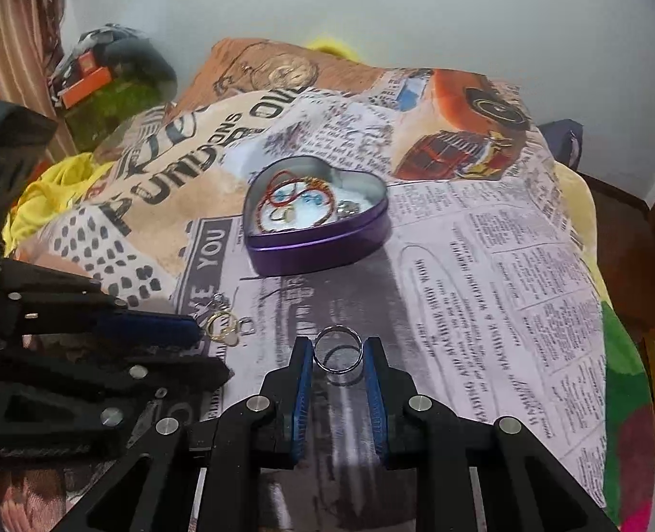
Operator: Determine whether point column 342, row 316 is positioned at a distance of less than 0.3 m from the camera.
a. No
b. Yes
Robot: b. Yes
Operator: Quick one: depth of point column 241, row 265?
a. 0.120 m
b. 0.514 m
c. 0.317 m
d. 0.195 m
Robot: d. 0.195 m
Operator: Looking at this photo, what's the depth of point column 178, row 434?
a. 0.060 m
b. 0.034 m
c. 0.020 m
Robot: a. 0.060 m
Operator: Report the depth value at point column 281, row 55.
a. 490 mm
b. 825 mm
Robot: a. 490 mm
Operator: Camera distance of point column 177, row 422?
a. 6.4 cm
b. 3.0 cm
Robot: a. 6.4 cm
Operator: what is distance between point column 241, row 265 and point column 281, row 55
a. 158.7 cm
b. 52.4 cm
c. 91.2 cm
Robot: b. 52.4 cm
